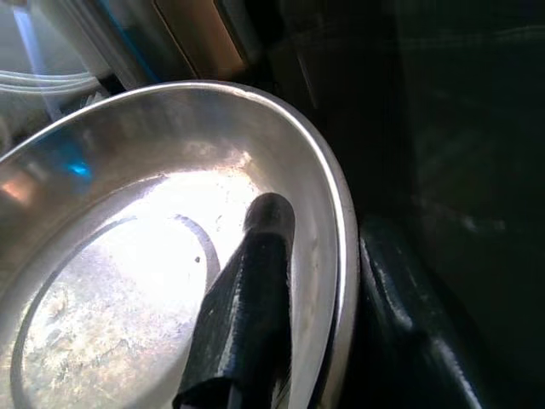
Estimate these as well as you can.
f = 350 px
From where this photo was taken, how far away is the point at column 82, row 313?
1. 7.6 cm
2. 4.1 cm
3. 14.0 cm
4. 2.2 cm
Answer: 3
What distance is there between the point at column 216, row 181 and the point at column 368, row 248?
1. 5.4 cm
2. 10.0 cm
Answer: 2
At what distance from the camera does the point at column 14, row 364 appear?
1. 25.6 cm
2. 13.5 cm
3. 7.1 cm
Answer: 2
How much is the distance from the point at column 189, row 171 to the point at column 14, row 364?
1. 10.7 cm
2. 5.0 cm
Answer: 1
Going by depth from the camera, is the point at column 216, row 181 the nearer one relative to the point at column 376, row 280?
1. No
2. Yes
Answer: 1
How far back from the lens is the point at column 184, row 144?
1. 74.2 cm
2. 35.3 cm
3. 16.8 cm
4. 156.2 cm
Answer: 3
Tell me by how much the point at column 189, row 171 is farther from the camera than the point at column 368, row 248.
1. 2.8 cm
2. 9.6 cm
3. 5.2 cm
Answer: 2
